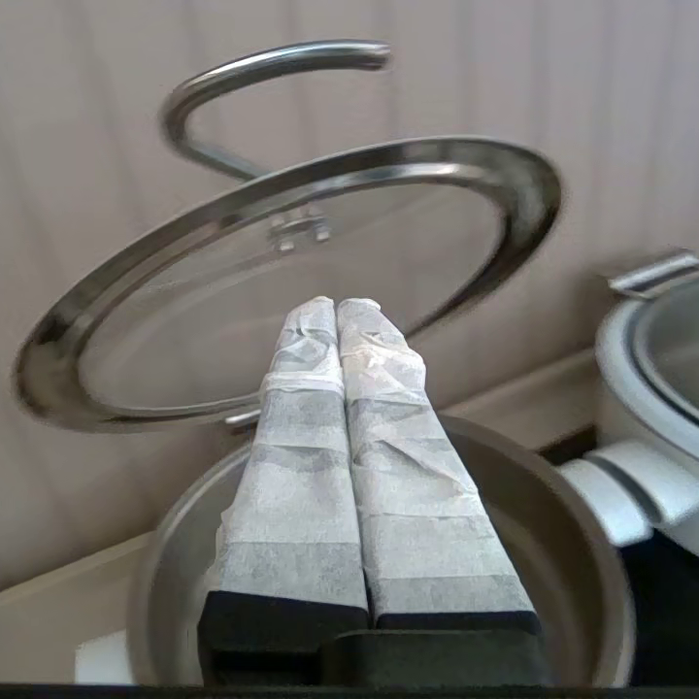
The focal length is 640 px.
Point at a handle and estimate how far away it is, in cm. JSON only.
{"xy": [642, 493], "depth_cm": 46.0}
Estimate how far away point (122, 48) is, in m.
0.432
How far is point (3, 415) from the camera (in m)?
0.519
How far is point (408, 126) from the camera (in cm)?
53.6
